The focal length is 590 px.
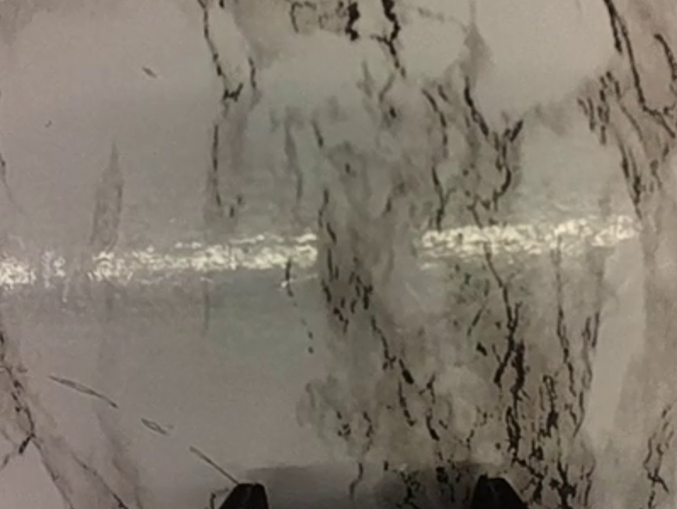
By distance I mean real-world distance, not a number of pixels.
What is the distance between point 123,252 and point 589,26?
0.092 m

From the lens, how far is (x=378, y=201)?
0.096 meters

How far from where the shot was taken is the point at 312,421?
0.098 m

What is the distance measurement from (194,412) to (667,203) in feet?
0.301

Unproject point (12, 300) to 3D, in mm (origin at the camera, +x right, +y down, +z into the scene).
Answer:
(-62, 10, 100)

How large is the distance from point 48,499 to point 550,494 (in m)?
0.096

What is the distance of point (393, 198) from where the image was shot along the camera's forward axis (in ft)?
0.314

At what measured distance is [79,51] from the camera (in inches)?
3.83

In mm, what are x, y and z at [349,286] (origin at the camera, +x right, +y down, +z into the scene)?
(2, 5, 97)

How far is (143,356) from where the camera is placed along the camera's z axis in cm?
9.9

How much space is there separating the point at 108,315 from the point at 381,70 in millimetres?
64

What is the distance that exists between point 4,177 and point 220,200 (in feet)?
0.145

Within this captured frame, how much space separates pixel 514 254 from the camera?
0.312 feet

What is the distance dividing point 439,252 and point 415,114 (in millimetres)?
23

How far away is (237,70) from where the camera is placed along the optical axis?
0.315ft

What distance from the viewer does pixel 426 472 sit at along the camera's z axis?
0.097m

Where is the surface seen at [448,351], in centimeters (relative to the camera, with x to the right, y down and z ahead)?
(1.8, 1.6, 9.6)

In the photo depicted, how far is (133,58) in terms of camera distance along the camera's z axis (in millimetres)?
97
